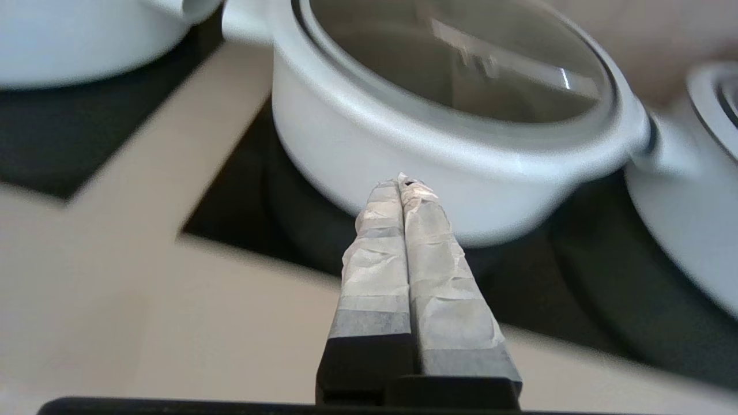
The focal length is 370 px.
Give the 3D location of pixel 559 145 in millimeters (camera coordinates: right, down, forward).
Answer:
(129, -43, 253)

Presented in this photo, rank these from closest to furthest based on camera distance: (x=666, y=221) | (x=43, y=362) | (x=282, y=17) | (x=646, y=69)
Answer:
(x=43, y=362), (x=282, y=17), (x=666, y=221), (x=646, y=69)

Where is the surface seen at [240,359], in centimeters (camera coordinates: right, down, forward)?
(-8.3, 9.5, 23.4)

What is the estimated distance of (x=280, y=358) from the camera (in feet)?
0.79

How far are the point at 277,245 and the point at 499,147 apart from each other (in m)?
0.17

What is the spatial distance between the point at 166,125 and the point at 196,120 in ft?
0.09

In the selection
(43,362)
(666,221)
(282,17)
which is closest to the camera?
(43,362)

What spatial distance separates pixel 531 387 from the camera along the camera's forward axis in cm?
26.0

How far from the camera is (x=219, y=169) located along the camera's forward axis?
317 mm

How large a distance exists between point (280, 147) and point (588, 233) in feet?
1.01

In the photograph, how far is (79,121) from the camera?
31.7 centimetres

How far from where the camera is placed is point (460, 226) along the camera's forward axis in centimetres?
29.4

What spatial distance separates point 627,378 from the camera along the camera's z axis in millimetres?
278

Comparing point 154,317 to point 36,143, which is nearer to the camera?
point 154,317

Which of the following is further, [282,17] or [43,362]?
[282,17]

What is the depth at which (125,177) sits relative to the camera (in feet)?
0.97

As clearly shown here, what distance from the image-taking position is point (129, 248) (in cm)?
26.2

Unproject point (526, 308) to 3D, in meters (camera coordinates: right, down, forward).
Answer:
(0.125, 0.080, 0.297)

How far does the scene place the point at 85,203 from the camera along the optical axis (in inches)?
10.82

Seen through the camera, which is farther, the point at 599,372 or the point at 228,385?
the point at 599,372

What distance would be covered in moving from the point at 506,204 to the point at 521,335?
101 millimetres

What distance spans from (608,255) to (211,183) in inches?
14.40

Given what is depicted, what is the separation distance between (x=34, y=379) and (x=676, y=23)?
0.71 metres
